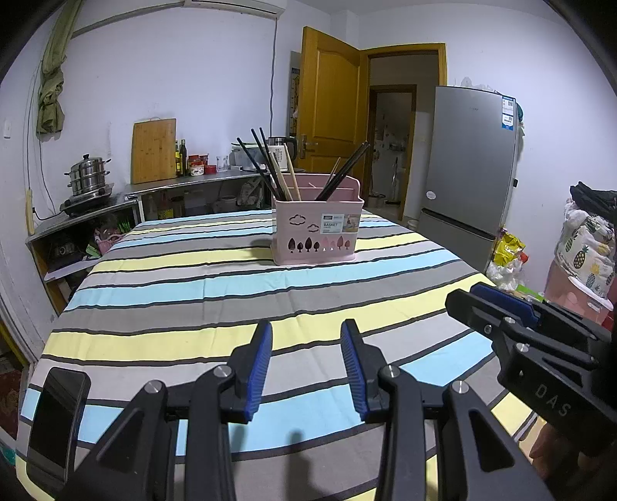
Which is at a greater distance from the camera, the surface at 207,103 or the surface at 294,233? the surface at 207,103
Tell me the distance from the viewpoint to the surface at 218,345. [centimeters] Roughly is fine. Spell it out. twenty-three centimetres
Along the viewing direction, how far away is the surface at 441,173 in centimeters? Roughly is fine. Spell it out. one hundred eight centimetres
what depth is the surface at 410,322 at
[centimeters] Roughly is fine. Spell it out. twenty-seven centimetres
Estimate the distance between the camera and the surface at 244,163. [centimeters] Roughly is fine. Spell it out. one hundred fifty-seven centimetres
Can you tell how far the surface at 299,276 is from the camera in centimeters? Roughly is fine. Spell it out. thirty-five centimetres
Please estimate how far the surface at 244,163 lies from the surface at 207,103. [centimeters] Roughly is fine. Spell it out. fifty-eight centimetres
